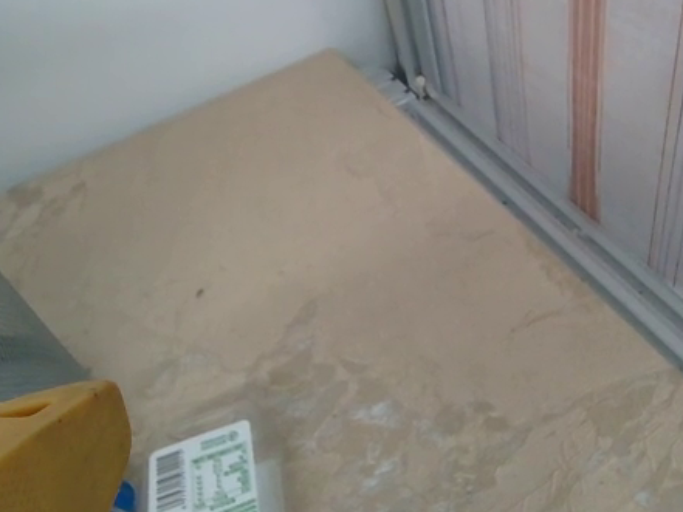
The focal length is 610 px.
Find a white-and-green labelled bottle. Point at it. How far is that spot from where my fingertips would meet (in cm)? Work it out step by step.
Where the fingertips would meet: at (428, 412), depth: about 9.4 cm
White-and-green labelled bottle: at (219, 498), depth: about 28.6 cm
Ahead = object depth - fingertip depth = 28.6 - 9.4 = 19.2 cm
Right of the fingertips: about -9.7 cm
Down from the fingertips: about 11.1 cm
Straight-line distance = sqrt(ahead^2 + right^2 + down^2) = sqrt(19.2^2 + (-9.7)^2 + 11.1^2) = 24.2 cm
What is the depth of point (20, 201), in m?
0.56
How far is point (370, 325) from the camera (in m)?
0.39
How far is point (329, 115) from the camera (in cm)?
57.5
